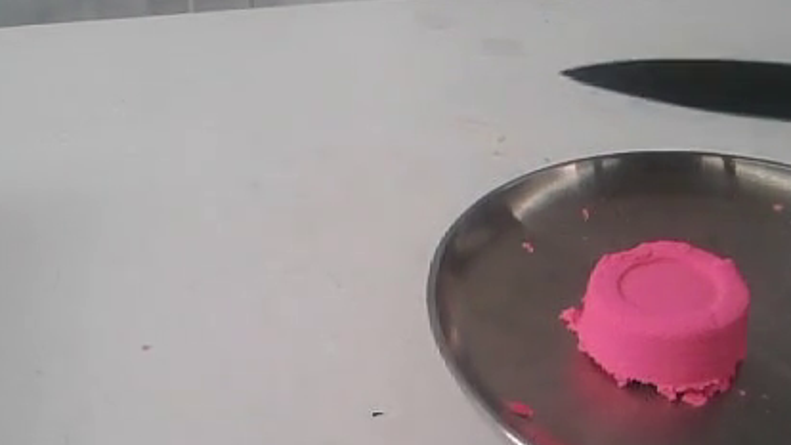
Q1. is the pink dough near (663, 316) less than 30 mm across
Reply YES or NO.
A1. NO.

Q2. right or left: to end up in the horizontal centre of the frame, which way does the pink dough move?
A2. Left.

